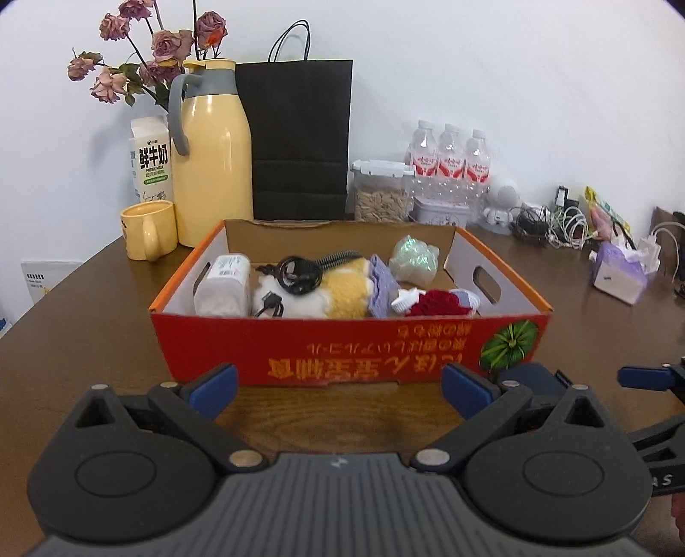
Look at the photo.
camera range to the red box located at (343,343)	22.3 cm
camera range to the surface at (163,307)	21.9 cm
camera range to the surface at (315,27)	52.1 cm
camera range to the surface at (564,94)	55.6 cm
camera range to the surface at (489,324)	22.7 cm
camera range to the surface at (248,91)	51.2 cm
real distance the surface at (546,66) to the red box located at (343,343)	83.6 cm
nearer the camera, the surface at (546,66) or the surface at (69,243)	The surface at (546,66)
